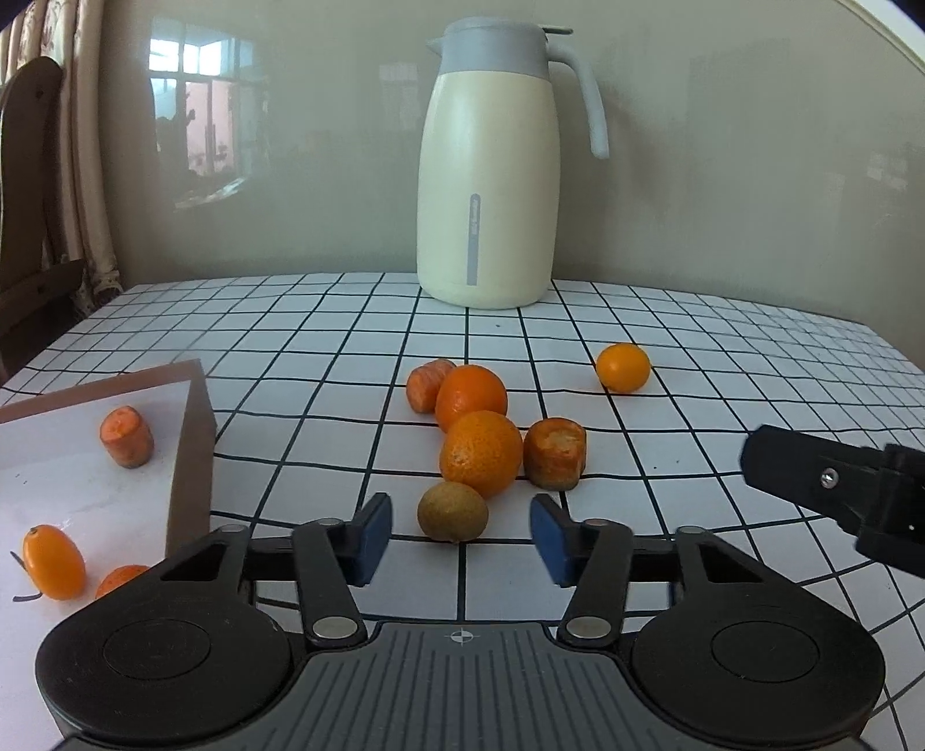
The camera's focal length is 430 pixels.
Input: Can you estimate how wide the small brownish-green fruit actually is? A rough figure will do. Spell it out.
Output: three centimetres
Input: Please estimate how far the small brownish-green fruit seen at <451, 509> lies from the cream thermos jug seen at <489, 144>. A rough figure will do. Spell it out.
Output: twenty-nine centimetres
